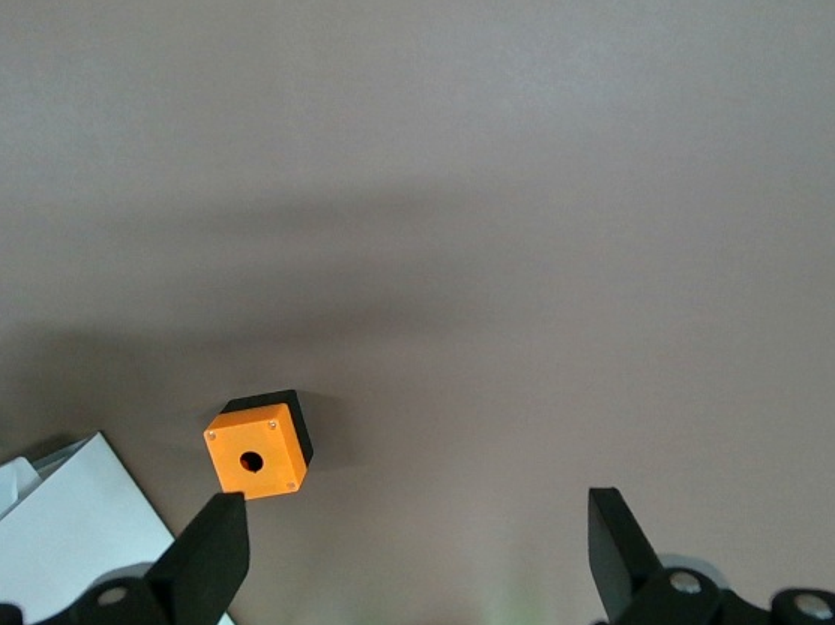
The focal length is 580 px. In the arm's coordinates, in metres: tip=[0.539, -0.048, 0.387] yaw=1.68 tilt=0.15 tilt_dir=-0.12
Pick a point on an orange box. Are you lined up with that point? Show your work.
Orange box: at (258, 441)
Where the gripper would land: (453, 244)
Offset right in the picture: about -0.181 m
Offset up in the picture: about -0.170 m
Picture right, in the arm's axes = (cos(yaw), sin(yaw)) = (cos(1.68), sin(1.68)) = (-0.109, 0.994)
Picture up, in the arm's axes = (-sin(yaw), cos(yaw)) = (-0.994, -0.109)
Move = offset right * picture right + offset up * picture up = -0.181 * (-0.109, 0.994) + (-0.170) * (-0.994, -0.109) = (0.189, -0.161) m
Goal = tip + move = (0.539, -0.048) + (0.189, -0.161) = (0.728, -0.209) m
Distance to move = sqrt(0.189^2 + (-0.161)^2) = 0.248 m
Lined up (within 0.02 m)? 0.248 >= 0.02, so no
